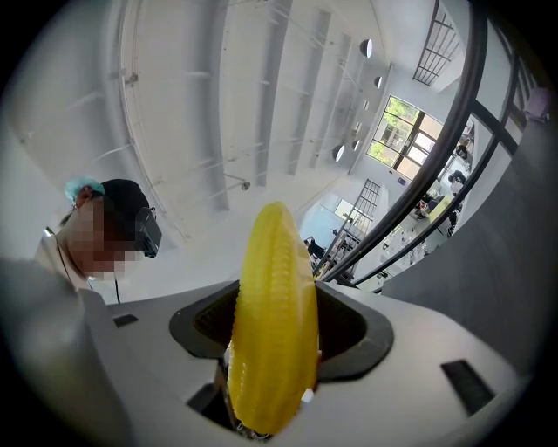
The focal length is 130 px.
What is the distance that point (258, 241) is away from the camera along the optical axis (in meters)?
0.097

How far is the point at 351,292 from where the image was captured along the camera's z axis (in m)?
0.079

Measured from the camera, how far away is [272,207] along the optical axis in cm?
10.8

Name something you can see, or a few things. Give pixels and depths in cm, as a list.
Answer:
- corn cob (272, 313): 7.1 cm

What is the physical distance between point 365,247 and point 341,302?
2.457 feet

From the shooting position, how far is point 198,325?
5.3cm

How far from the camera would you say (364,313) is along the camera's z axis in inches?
2.21

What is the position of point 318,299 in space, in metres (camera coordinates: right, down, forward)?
(0.030, 0.061, 0.091)

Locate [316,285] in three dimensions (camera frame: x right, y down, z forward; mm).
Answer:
(28, 51, 95)

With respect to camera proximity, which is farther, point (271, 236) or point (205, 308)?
point (271, 236)

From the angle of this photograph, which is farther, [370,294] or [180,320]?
[370,294]

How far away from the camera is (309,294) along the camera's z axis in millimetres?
87

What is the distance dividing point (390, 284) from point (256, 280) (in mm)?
796

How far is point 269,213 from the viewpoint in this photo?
106 mm

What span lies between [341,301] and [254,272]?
0.060 m

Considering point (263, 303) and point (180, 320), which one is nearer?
point (180, 320)

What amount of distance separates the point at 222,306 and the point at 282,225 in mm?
72

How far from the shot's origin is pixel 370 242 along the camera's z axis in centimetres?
62.6
